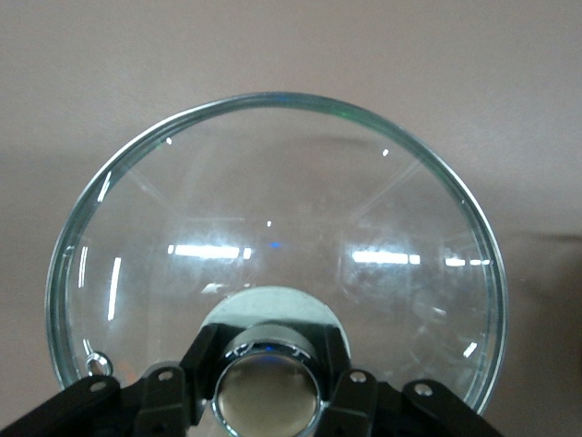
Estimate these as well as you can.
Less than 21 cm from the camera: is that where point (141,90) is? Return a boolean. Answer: False
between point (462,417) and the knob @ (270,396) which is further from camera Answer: The knob @ (270,396).
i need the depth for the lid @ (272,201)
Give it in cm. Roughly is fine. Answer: About 27 cm.
